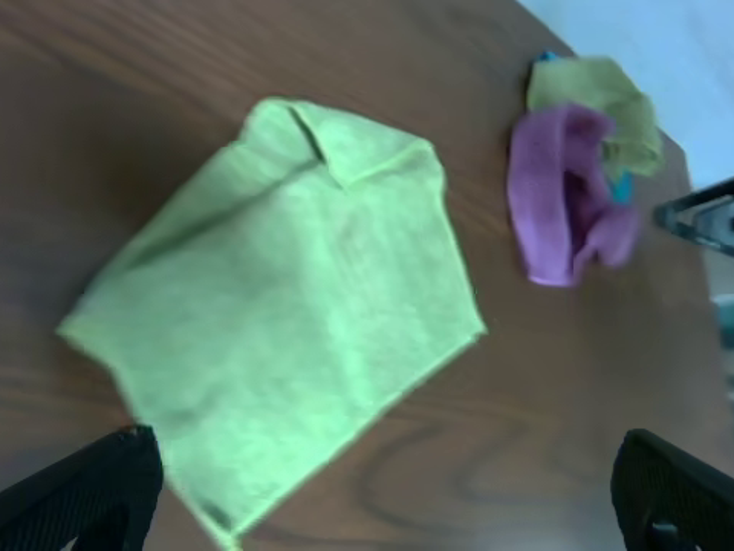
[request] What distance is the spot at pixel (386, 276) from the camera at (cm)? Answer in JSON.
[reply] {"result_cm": 38.4}
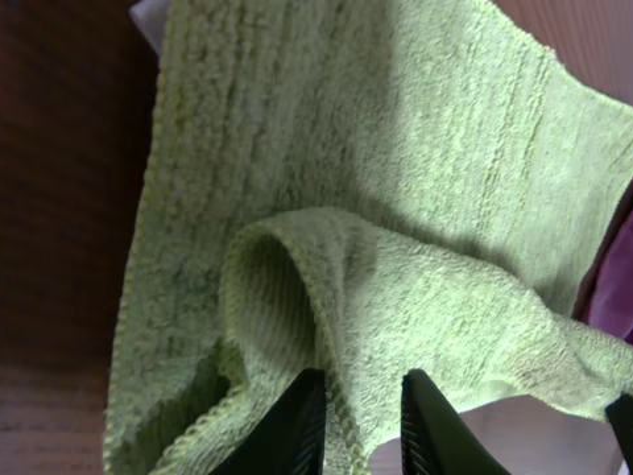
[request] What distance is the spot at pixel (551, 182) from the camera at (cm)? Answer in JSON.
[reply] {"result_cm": 20.3}
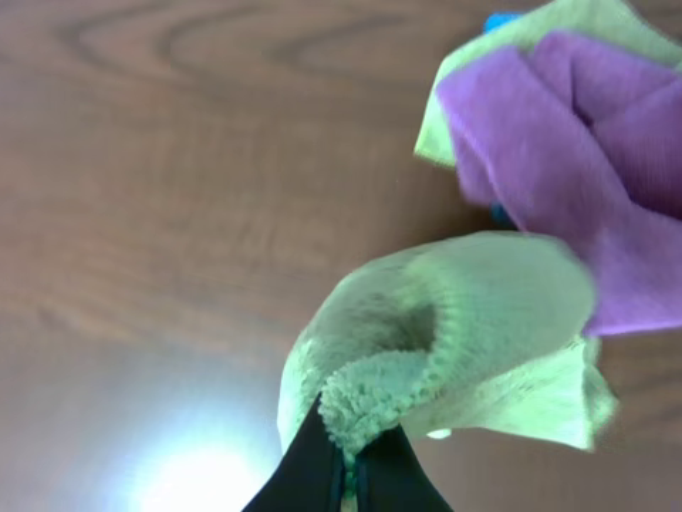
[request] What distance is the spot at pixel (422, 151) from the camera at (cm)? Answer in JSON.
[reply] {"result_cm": 33.8}
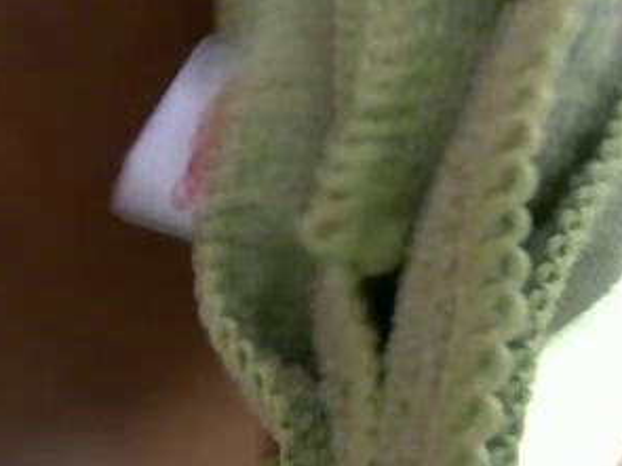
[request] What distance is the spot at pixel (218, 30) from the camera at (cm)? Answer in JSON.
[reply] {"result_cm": 10.4}
